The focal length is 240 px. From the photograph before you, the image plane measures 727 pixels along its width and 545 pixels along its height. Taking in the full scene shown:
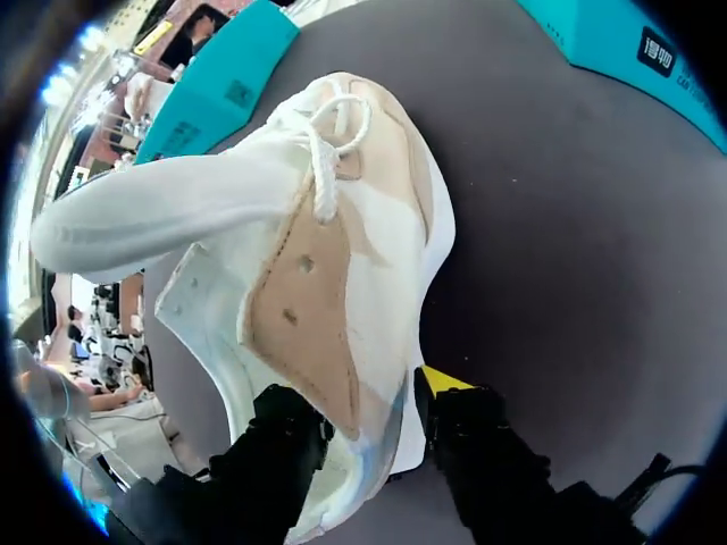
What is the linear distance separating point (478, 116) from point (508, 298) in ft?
0.431

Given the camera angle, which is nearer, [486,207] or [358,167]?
[358,167]

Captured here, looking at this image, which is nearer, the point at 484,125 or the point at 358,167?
the point at 358,167

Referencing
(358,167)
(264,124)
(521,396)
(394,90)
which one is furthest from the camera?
(264,124)

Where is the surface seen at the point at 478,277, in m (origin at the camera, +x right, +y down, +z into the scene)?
(0.058, -0.001, 0.133)

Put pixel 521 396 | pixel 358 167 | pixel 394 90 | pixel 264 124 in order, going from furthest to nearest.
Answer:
pixel 264 124
pixel 394 90
pixel 521 396
pixel 358 167

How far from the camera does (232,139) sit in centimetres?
27.2

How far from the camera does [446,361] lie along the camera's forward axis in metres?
0.137

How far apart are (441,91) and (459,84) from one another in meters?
0.018

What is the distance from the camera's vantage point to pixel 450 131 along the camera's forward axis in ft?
0.471

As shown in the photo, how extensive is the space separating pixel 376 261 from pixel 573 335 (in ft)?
0.410

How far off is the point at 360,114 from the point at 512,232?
0.351 ft

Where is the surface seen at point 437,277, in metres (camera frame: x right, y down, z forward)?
(0.035, -0.001, 0.143)

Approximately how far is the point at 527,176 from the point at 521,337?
0.331 feet

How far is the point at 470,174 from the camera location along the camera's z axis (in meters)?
0.137

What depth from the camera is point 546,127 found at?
11.4 centimetres

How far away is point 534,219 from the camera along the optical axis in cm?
12.0

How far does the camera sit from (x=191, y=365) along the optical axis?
0.914ft

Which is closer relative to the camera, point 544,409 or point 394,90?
point 544,409

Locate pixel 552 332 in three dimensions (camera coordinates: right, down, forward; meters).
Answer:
(0.102, 0.031, 0.112)

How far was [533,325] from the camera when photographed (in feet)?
0.386

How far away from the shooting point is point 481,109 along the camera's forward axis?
5.30 inches
